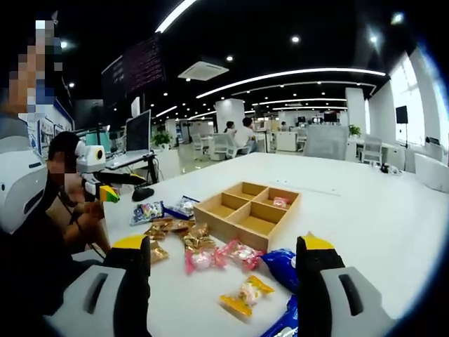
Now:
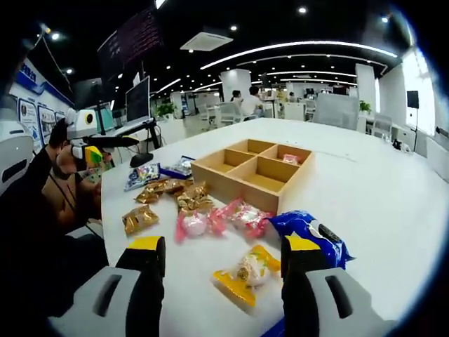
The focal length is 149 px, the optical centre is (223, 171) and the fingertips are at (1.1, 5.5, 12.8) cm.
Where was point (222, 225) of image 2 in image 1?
[223, 260]
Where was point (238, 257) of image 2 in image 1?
[237, 285]
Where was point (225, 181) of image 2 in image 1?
[224, 225]
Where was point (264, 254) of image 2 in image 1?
[257, 282]
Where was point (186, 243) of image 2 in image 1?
[194, 275]
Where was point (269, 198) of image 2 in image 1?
[260, 240]
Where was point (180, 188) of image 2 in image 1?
[185, 229]
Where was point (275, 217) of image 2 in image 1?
[265, 255]
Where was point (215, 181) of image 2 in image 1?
[215, 224]
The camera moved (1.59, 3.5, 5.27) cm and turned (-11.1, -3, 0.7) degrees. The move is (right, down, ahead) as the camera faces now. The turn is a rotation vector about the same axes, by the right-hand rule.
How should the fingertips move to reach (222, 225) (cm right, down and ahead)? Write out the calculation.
In image 1: (223, 260)
Lens distortion: too large to triangulate
Depth ≈ 19.1 cm
Right of the camera ≈ -0.2 cm
Down from the camera ≈ 7.2 cm
Offset = (right, down, depth) − fingertips = (-0.2, 7.2, 19.1) − (1.1, 5.5, 12.8) = (-1.3, 1.7, 6.3) cm
Would the fingertips close on that exact spot? no
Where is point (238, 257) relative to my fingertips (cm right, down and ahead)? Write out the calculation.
In image 1: (237, 285)
Lens distortion: too large to triangulate
Depth ≈ 15.4 cm
Right of the camera ≈ 1.8 cm
Down from the camera ≈ 10.3 cm
Offset = (right, down, depth) − fingertips = (1.8, 10.3, 15.4) − (1.1, 5.5, 12.8) = (0.7, 4.8, 2.6) cm
Would the fingertips close on that exact spot? no
